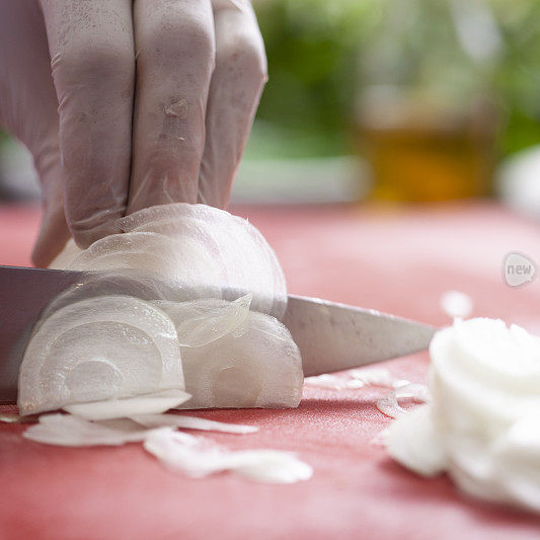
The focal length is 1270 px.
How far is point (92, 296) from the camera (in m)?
0.313
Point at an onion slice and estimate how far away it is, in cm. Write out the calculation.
Location: (223, 459)
Edges: (144, 445), (312, 473)
Size in the image = √((312 − 144)² + (473 − 445)²) = 170 px
Physical size ≈ 3.7 cm
Distance = focal length × physical size / size in the image = 1270 × 3.7 / 170 = 27.6 cm
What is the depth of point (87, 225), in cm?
34.0
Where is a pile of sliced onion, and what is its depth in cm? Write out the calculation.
Location: (166, 321)
Edges: (22, 362), (284, 291)
Size in the image = √((284 − 22)² + (362 − 291)²) = 271 px
Physical size ≈ 6.7 cm
Distance = focal length × physical size / size in the image = 1270 × 6.7 / 271 = 31.4 cm
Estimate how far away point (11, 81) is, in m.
0.399
